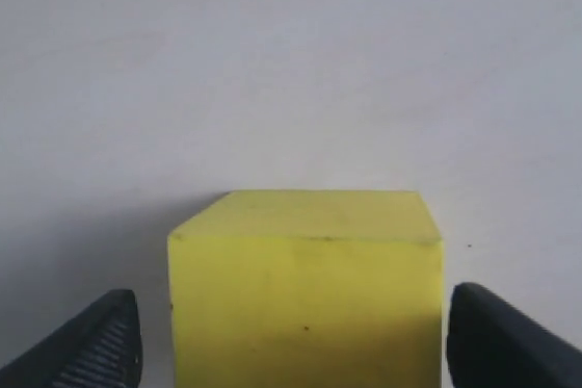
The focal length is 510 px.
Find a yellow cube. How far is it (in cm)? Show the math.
Location: (307, 292)
Endpoints: (173, 320), (440, 320)
Apparent size = 440 - 173 = 267 px
Physical size ≈ 5.8 cm
Depth = focal length × physical size / apparent size = 510 × 5.8 / 267 = 11.1 cm
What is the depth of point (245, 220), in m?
0.13
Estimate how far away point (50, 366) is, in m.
0.08
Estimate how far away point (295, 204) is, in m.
0.15
